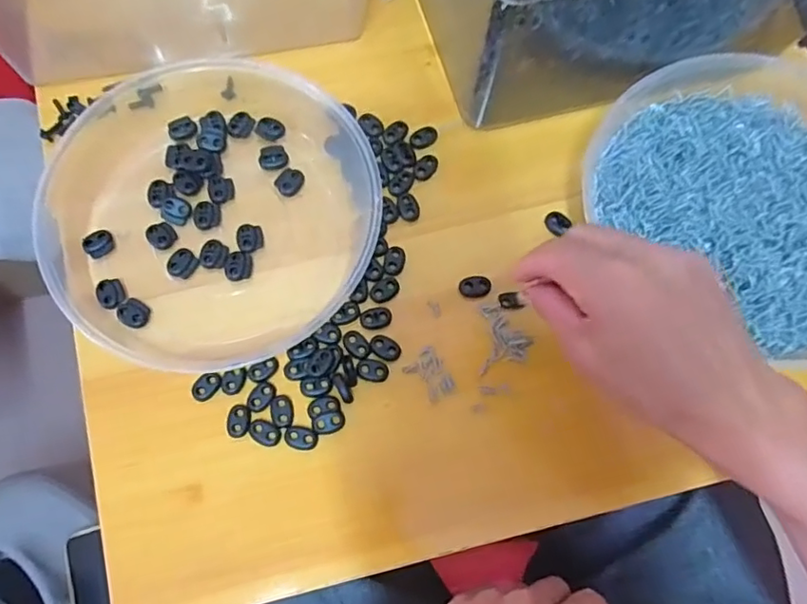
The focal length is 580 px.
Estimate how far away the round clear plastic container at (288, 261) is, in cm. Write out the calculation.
Edge pixels: (34, 216), (381, 216)
Physical size ≈ 24.8 cm
Size in the image = 381 - 34 = 347 px
Distance = focal length · physical size / size in the image = 580 · 24.8 / 347 = 41.5 cm
